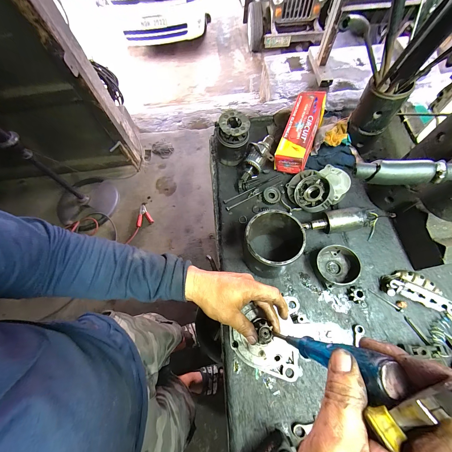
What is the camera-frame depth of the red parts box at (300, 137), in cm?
54.1
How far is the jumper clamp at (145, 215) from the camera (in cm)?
143.7
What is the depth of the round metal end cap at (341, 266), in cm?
43.5
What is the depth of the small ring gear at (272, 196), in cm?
52.9
